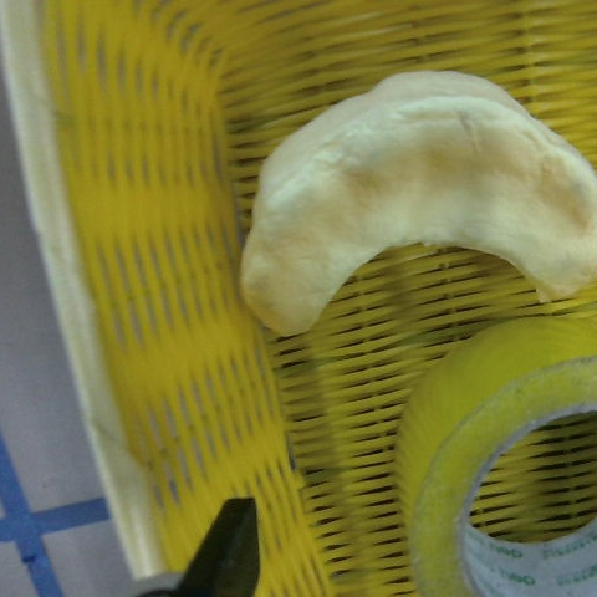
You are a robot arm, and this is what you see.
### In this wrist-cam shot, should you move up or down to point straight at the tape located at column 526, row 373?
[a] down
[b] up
[b] up

